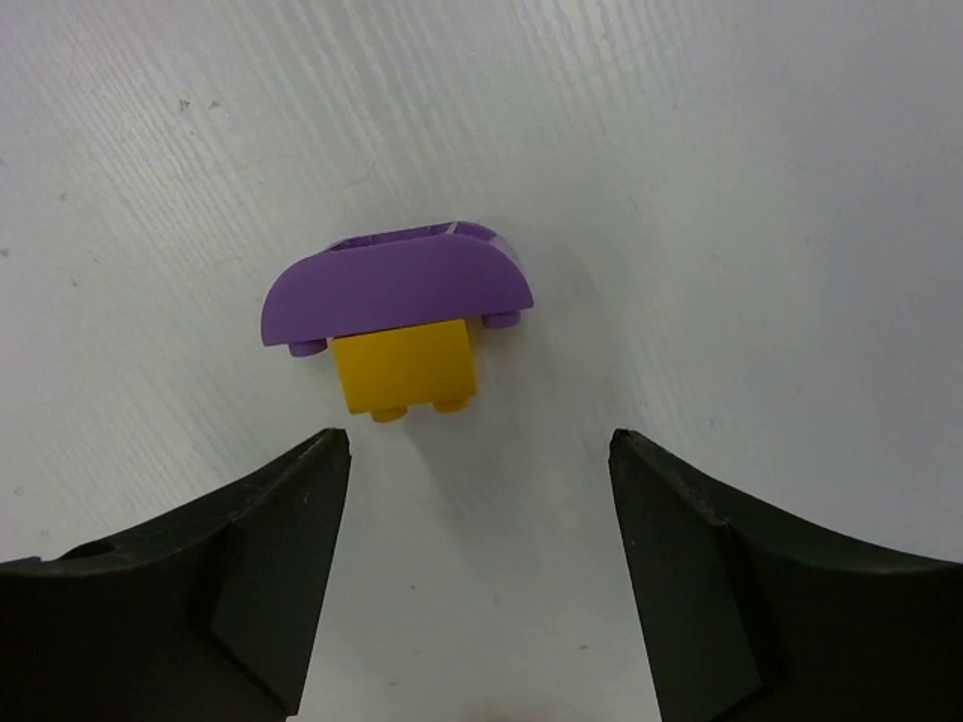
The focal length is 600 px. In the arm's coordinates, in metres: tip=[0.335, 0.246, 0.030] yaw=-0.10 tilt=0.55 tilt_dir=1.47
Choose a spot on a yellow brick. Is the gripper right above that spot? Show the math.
Yellow brick: pixel (396, 369)
Where the gripper would land: (477, 404)
Error right in the picture ~ -0.017 m
Error up in the picture ~ 0.022 m
Picture right, in the arm's axes = (cos(yaw), sin(yaw)) = (cos(-0.10), sin(-0.10)) = (0.995, -0.100)
Picture up, in the arm's axes = (-sin(yaw), cos(yaw)) = (0.100, 0.995)
Move = error right * picture right + error up * picture up = -0.017 * (0.995, -0.100) + 0.022 * (0.100, 0.995) = (-0.015, 0.024) m
New position = tip + move = (0.335, 0.246) + (-0.015, 0.024) = (0.320, 0.270) m
Distance to move = sqrt((-0.015)**2 + 0.024**2) = 0.028 m
Lined up (within 0.02 m)? 0.028 >= 0.02, so no
